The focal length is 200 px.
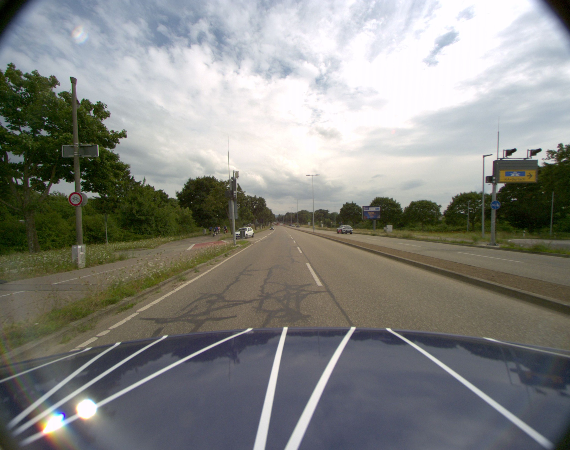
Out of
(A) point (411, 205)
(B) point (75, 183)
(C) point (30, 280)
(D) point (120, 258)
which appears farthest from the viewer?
(A) point (411, 205)

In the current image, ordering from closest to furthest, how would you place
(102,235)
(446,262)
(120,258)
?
(446,262)
(120,258)
(102,235)

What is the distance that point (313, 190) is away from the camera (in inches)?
1390

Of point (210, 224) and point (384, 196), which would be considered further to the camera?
point (384, 196)

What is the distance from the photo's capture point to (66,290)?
5.14 m

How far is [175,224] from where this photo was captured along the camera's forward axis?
92.1 ft

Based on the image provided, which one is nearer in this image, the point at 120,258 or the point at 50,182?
the point at 120,258

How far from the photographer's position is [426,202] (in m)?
60.7

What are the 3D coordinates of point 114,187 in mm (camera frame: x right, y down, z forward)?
(-15174, -3528, 17734)

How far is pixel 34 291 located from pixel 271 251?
31.3ft

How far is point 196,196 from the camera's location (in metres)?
43.2

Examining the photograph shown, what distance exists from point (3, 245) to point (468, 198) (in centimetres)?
8146

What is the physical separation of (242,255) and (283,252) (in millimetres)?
2803

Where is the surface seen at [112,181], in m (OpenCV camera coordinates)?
(-14.67, -3.85, 16.87)

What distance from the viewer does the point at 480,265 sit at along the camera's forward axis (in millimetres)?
8180

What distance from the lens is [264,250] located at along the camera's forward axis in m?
13.5

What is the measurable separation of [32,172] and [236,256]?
14746 millimetres

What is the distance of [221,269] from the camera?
784 centimetres

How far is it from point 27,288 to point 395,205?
75322 millimetres

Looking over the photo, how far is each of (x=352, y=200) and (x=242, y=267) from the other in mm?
76622

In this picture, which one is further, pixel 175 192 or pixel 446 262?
pixel 175 192

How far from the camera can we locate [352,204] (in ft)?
255

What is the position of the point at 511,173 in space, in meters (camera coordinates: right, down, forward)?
(14.75, -3.55, 13.11)
